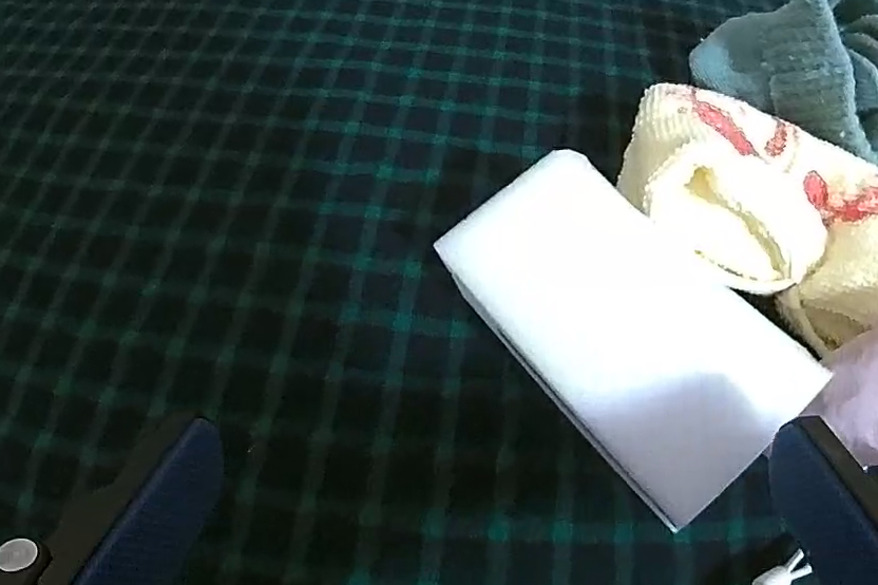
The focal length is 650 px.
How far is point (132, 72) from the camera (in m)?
0.22
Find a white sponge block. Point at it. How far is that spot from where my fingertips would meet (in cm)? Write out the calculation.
Where the fingertips would meet: at (491, 396), depth ≈ 13.1 cm
White sponge block: at (630, 346), depth ≈ 13.1 cm
Forward = object depth - fingertip depth = 13.1 - 13.1 = 0.0 cm
Right of the fingertips ≈ 2.9 cm
Down from the fingertips ≈ -1.0 cm
Straight-line distance = √(forward² + right² + down²) = √(0.0² + 2.9² + (-1.0)²) = 3.1 cm
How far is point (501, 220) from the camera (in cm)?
14.9
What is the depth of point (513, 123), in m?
0.22
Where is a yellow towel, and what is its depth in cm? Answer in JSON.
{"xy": [767, 199], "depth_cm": 16.3}
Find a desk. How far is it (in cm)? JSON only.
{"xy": [197, 104], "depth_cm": 20.9}
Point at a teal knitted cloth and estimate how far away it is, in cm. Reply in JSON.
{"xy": [820, 61], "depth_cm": 18.4}
